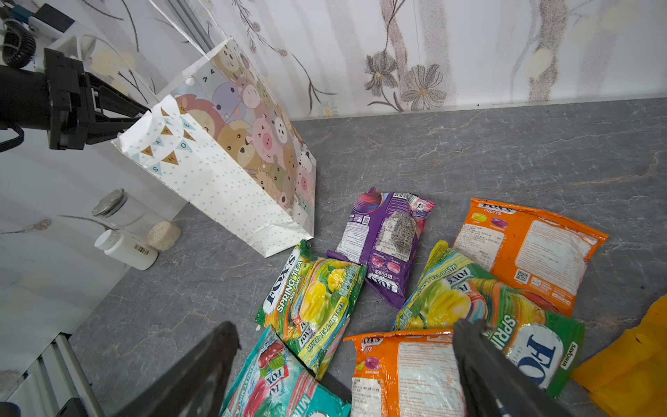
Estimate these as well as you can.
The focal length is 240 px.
**right or left: gripper position relative to the orange glossy packet at pixel (533, 248) in the photo?**
left

**Which way across the photo must the orange glossy packet at pixel (533, 248) be dragged so that it reaches the purple glossy packet at pixel (378, 244)? Answer right or left.**
left

